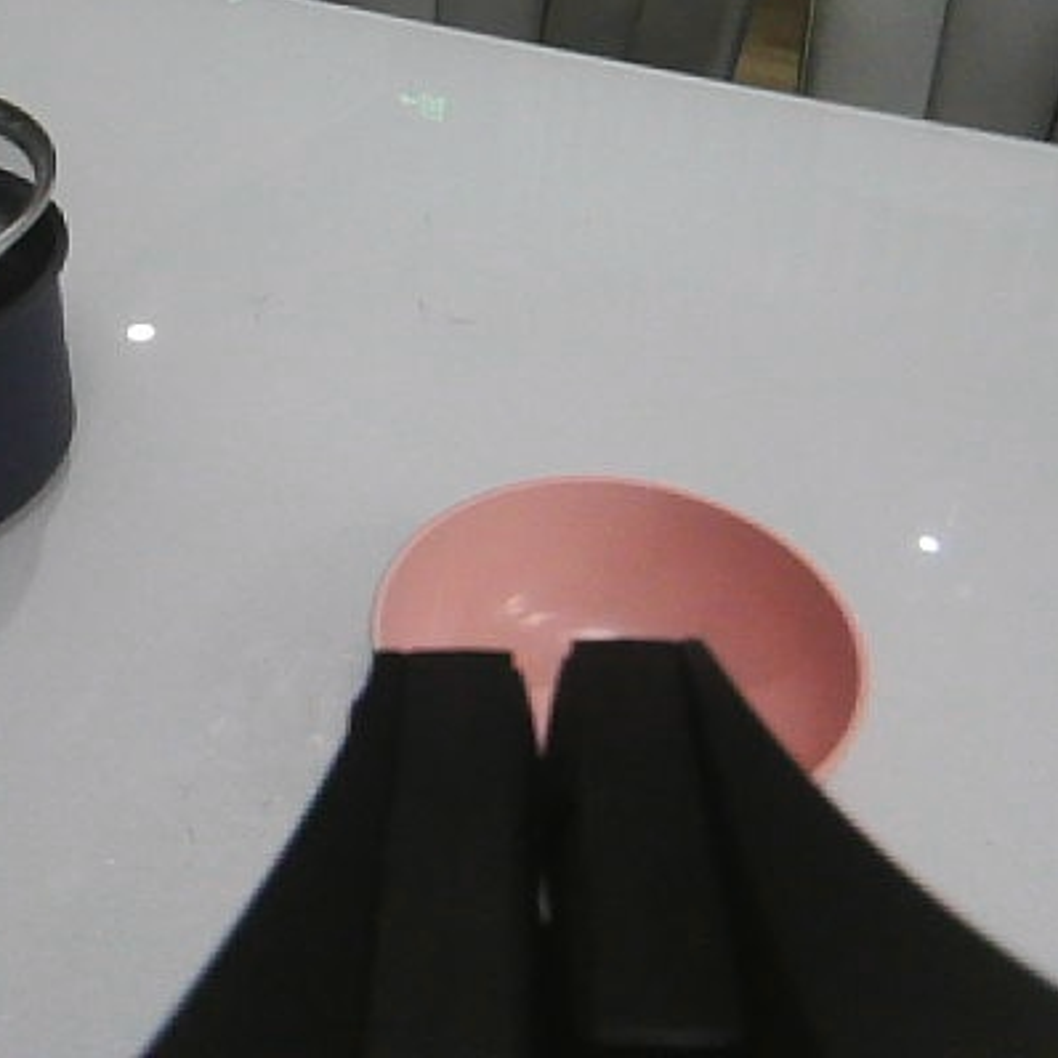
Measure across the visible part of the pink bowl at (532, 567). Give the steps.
Real size ≈ 13.2 cm
Edges: (387, 577), (860, 646)
Apparent size = √((860 − 387)² + (646 − 577)²) = 478 px
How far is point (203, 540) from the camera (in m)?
0.456
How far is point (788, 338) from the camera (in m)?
0.608
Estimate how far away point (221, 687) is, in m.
0.401
